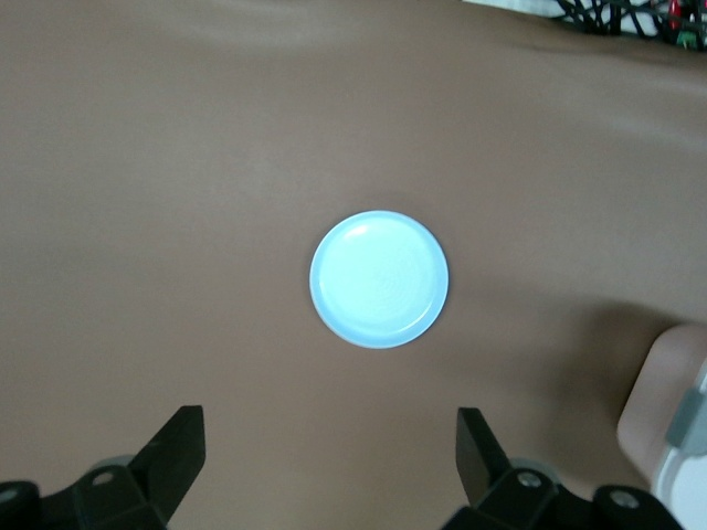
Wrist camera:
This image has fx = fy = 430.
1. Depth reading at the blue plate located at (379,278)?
0.589 meters.
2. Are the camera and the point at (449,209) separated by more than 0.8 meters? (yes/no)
No.
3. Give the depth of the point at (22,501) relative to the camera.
0.094 meters.
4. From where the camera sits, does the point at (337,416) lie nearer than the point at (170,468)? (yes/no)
No.
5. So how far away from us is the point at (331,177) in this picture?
0.590 meters.
